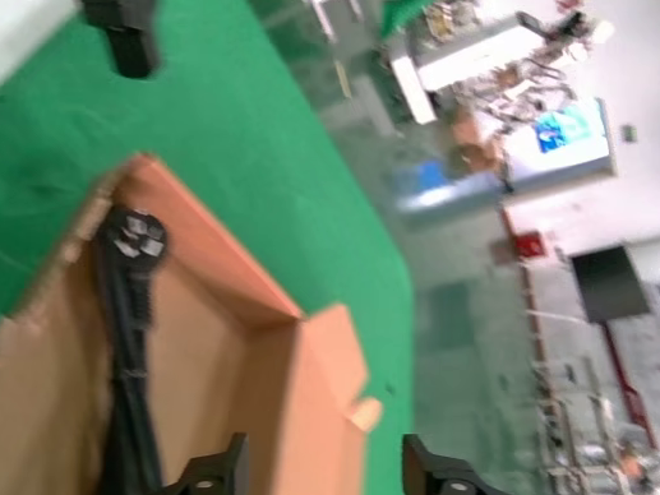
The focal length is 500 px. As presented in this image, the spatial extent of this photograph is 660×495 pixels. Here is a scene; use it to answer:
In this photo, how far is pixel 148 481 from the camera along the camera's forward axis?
0.793 feet

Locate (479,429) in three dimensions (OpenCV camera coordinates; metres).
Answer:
(1.017, 1.240, 3.378)

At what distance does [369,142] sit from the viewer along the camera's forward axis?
3526 mm

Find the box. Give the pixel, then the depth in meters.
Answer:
(222, 384), 0.369 meters

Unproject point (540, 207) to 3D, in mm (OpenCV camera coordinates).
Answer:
(2418, -459, 5840)

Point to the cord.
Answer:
(133, 332)

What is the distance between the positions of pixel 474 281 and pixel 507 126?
1.773 meters

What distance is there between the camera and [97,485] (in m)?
0.258

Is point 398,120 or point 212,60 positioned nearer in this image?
point 212,60

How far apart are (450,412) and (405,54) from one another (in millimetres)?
2650

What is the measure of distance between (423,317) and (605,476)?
2514 millimetres

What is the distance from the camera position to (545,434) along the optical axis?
15.390 feet

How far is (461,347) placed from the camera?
3629 millimetres

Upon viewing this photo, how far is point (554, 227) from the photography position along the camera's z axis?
235.79 inches

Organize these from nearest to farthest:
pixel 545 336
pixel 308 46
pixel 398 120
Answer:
pixel 308 46 < pixel 398 120 < pixel 545 336

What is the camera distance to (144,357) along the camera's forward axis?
27.5 cm

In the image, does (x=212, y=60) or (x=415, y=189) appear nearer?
(x=212, y=60)

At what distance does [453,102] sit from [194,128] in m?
4.975

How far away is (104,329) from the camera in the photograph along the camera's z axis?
11.48 inches
